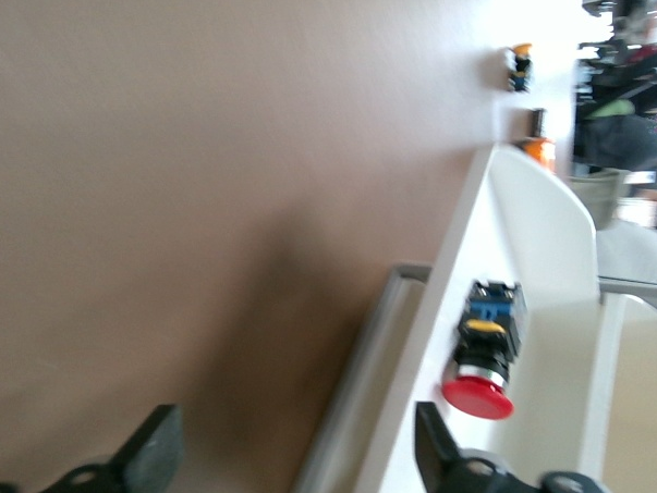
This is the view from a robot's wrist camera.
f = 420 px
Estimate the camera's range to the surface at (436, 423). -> 5 inches
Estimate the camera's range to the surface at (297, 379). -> 15 inches
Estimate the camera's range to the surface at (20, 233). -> 8 inches
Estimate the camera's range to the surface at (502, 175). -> 12 inches
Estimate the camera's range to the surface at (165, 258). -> 10 inches
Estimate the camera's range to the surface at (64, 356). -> 9 inches
